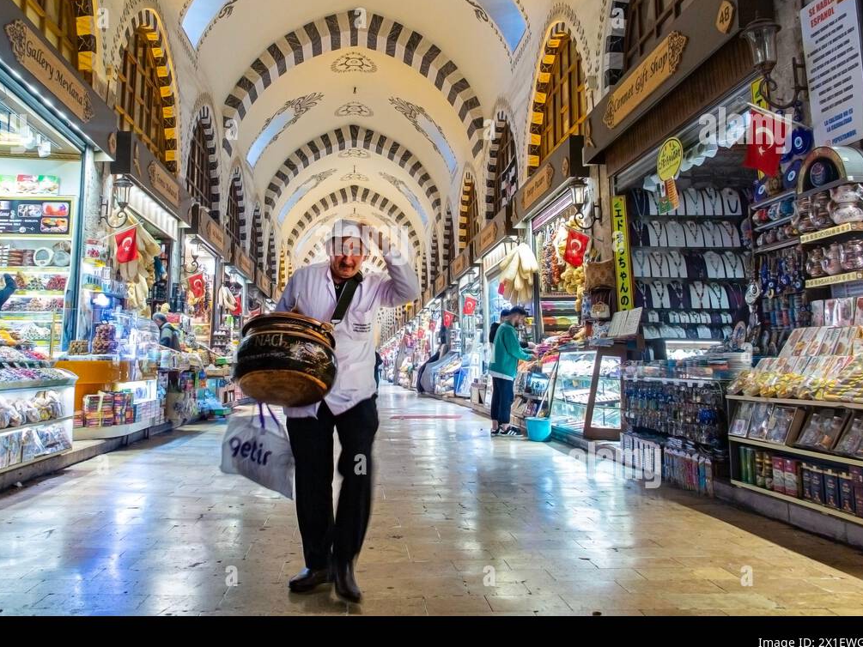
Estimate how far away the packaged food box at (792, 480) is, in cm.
310.0
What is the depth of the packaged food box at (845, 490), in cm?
272.7
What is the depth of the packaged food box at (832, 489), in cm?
282.8
